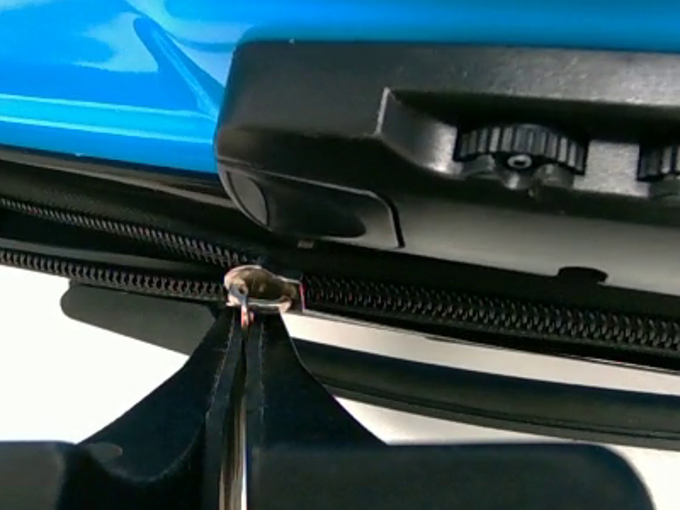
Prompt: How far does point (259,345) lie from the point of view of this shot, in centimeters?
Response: It's 11.5 centimeters away.

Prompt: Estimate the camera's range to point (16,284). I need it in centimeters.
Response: It's roughly 27.6 centimeters from the lens.

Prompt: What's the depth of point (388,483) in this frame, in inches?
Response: 1.3 inches or so.

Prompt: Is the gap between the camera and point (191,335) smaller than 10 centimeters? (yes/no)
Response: No.

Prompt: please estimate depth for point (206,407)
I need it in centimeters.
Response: 8.8 centimeters or so.

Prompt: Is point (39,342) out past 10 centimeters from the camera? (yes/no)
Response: Yes.

